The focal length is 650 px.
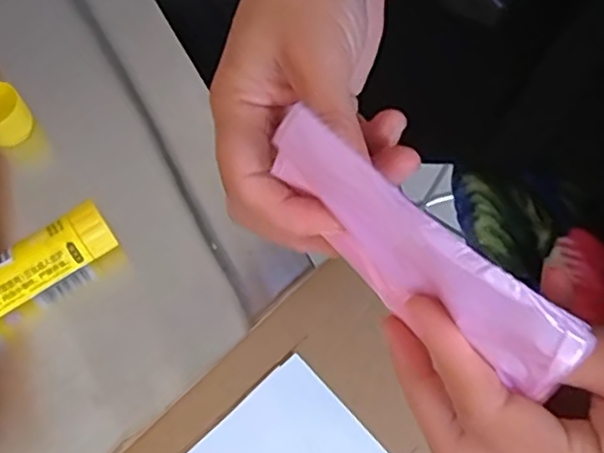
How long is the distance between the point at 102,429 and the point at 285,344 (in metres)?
0.106

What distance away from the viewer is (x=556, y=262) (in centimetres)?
42.5

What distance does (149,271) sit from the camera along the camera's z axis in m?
0.389

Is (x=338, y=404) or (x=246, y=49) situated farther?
(x=338, y=404)

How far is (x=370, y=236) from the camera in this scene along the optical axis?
0.700ft

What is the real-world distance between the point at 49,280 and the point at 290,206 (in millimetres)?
184

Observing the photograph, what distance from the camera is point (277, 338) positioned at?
35.7 centimetres

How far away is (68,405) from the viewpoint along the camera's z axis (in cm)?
34.0

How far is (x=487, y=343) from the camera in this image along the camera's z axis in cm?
20.3

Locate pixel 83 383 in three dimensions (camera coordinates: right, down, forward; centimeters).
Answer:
(-11.8, 8.5, 34.6)

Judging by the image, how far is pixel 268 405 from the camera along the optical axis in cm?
34.3

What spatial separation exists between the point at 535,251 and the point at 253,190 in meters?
0.255

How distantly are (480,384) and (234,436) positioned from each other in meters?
0.176

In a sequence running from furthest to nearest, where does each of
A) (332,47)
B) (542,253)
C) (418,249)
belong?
1. (542,253)
2. (332,47)
3. (418,249)

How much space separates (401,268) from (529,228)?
0.801 ft

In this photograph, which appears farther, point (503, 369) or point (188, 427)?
point (188, 427)

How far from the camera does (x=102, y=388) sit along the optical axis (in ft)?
1.132

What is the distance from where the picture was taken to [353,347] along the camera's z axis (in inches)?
14.13

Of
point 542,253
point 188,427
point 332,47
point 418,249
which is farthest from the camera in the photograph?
point 542,253

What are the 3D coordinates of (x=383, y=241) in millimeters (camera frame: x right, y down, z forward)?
(26, 5, 211)

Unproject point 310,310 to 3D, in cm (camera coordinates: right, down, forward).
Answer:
(0.5, 4.7, 36.2)

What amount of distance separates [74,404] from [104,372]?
0.88 inches

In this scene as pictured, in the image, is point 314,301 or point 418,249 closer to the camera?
point 418,249
